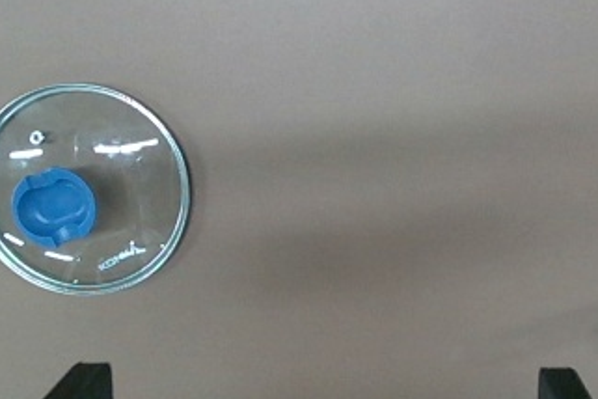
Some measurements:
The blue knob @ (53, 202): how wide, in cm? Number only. 6.0
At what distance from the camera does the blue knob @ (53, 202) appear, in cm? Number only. 51.9
